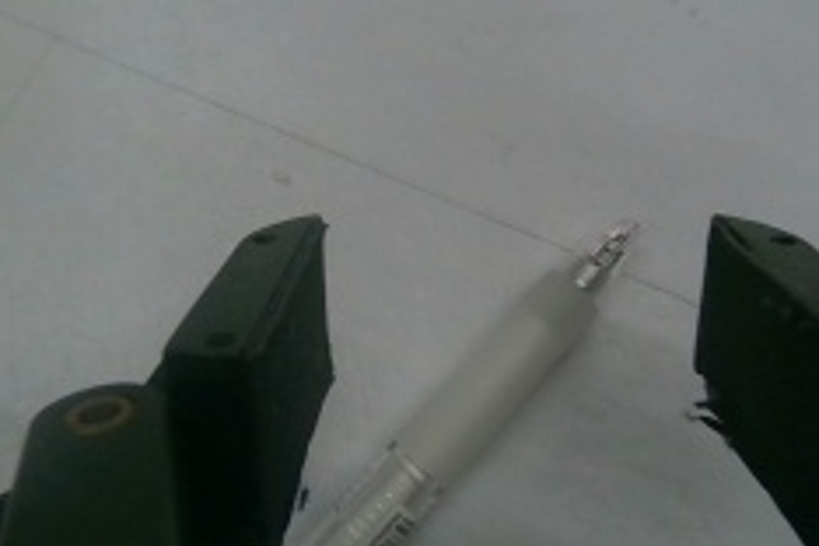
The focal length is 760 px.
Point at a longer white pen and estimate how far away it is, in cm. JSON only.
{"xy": [460, 418], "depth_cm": 12.2}
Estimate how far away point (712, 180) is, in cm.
14.3
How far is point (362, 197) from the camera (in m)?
0.142
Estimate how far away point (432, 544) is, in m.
0.124
